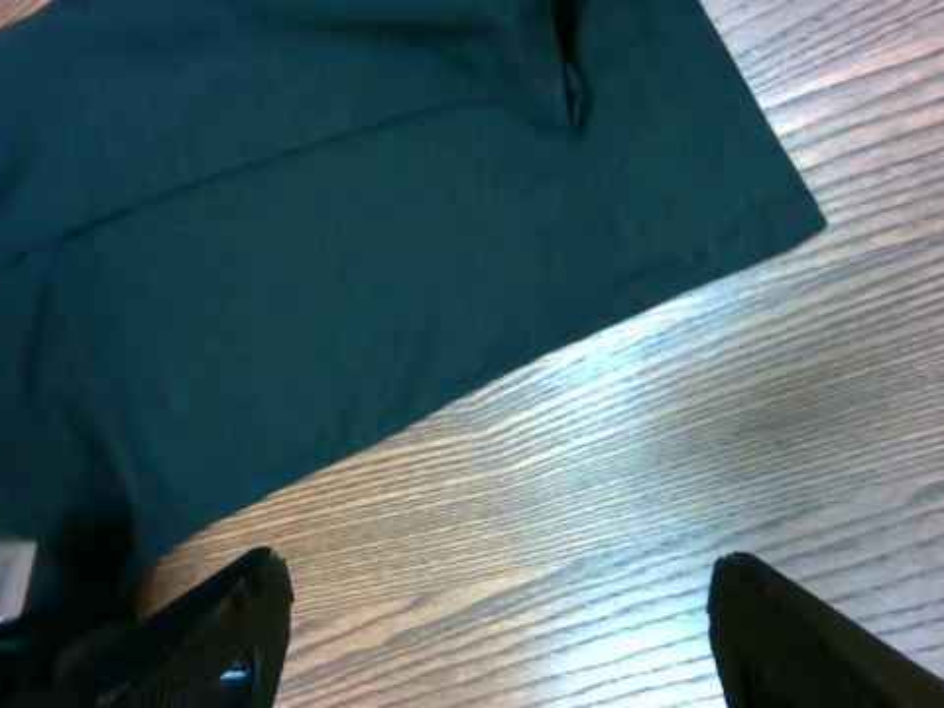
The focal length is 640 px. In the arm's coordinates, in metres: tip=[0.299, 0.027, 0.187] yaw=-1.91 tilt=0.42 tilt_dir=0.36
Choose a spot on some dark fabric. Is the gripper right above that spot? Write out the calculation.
Dark fabric: at (256, 215)
Going straight down, the gripper lands at: (624, 384)
Gap right in the image: about -0.191 m
Gap up in the image: about 0.079 m
Image right, in the arm's axes = (cos(yaw), sin(yaw)) = (cos(-1.91), sin(-1.91)) = (-0.333, -0.943)
Image up, in the arm's axes = (-sin(yaw), cos(yaw)) = (0.943, -0.333)
Move = gap right * image right + gap up * image up = -0.191 * (-0.333, -0.943) + 0.079 * (0.943, -0.333) = (0.138, 0.154) m
Goal = tip + move = (0.299, 0.027) + (0.138, 0.154) = (0.437, 0.181) m
Length of the move = sqrt(0.138^2 + 0.154^2) = 0.207 m
Lined up (within 0.02 m)? 0.207 >= 0.02, so no
